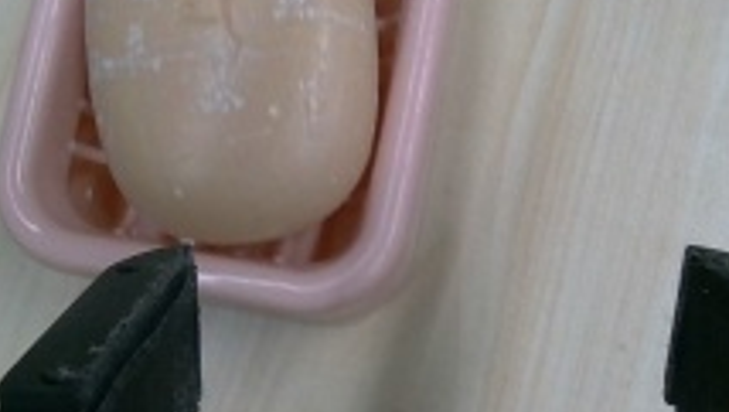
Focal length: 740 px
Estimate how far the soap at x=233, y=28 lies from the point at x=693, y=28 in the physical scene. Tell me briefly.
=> About 0.111 m apart.
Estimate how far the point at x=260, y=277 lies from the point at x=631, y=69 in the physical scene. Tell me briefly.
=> About 0.102 m apart.
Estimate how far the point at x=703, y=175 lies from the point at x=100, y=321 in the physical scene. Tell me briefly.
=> About 0.144 m apart.
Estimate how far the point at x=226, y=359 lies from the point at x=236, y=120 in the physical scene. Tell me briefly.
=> About 0.063 m apart.
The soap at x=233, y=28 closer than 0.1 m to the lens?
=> no
